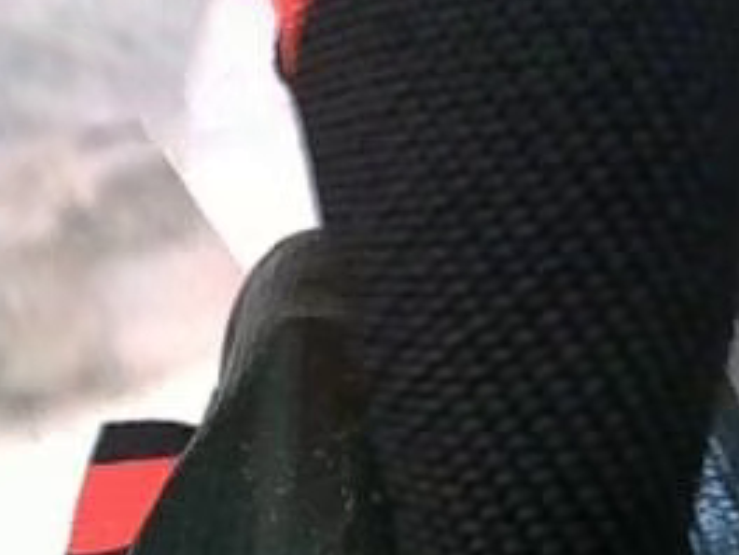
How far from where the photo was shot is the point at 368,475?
0.208ft

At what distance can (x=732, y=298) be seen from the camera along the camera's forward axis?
58 mm

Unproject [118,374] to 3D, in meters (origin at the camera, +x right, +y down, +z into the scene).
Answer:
(-0.224, 0.085, 1.020)

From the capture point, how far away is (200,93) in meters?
1.158

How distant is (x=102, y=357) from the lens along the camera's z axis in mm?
1032

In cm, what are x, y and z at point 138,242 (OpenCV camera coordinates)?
(-22.1, -3.4, 108.5)

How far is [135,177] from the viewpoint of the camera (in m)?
1.123

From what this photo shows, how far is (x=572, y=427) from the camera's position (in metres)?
0.056

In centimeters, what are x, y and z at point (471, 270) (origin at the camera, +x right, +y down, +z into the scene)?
(0.5, 0.0, 5.6)

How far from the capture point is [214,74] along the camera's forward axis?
45.96 inches

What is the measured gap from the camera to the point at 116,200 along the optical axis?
111.5cm

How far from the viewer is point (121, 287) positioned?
1.065m
